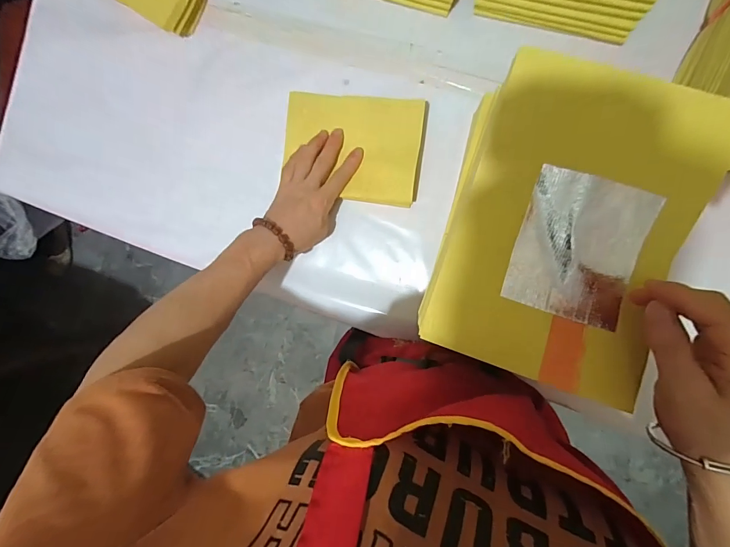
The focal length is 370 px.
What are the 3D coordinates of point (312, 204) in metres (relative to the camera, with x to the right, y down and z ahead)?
(-0.058, -0.076, 0.412)

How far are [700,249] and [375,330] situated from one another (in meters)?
0.378

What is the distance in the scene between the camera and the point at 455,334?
0.282m

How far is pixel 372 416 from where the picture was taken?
0.753ft

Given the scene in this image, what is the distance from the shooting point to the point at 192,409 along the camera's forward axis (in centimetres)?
27.5

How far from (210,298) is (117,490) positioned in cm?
18.1

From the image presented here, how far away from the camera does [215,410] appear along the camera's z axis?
4.915 feet

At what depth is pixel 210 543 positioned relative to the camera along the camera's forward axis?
0.171 m

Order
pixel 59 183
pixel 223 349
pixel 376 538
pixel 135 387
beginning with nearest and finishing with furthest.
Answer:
pixel 376 538
pixel 135 387
pixel 59 183
pixel 223 349

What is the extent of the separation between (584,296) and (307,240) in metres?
0.273

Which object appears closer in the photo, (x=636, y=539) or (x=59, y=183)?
(x=636, y=539)

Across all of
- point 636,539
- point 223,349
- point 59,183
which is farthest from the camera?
point 223,349

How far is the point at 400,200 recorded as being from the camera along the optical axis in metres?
0.430

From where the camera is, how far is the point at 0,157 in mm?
531

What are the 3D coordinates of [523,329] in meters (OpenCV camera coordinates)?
(0.119, 0.042, 0.279)

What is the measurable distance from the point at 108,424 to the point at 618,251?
1.219 ft

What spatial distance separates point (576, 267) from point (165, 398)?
0.314 m

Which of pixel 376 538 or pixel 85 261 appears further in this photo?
pixel 85 261

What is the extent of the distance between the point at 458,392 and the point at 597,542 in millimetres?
114

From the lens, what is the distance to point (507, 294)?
28.2 centimetres

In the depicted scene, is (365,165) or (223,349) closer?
(365,165)

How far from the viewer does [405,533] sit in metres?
0.164

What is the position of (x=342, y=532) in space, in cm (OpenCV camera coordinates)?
(-1.0, 11.1, 15.9)
